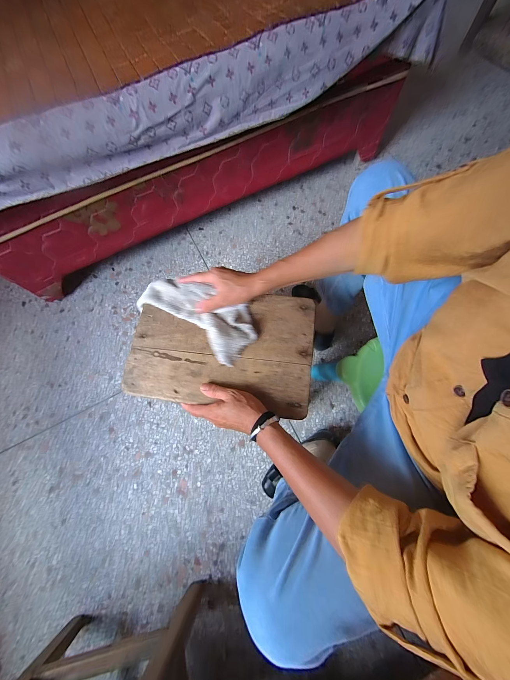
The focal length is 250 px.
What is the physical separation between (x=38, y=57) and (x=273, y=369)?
83.5cm

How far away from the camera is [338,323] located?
31.14 inches

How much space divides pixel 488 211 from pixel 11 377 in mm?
1174

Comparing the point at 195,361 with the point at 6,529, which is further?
the point at 6,529

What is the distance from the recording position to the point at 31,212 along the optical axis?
595mm

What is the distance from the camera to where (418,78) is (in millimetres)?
1097

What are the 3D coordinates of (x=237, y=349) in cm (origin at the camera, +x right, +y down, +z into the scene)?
(-2.9, 1.5, 40.6)

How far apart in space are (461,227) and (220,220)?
2.746 ft

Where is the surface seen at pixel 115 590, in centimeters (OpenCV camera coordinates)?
(-34.6, 62.2, 61.1)

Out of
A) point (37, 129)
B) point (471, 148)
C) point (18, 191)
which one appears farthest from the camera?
point (471, 148)

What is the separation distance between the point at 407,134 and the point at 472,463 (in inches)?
54.38

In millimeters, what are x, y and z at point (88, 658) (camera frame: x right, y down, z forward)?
(-310, 595, 460)

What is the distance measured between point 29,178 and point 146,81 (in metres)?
0.310

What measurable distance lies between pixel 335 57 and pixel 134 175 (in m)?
0.543

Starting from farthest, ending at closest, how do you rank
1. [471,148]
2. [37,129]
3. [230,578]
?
[471,148] > [230,578] > [37,129]

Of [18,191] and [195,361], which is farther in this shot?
[18,191]

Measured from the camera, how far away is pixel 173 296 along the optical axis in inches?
17.20

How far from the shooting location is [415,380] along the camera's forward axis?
0.304 m

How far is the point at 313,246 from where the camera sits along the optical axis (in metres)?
0.377

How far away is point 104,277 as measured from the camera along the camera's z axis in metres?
0.888

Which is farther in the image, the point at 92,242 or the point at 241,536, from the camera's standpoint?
the point at 92,242

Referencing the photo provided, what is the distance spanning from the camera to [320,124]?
75.0 centimetres

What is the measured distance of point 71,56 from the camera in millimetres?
523
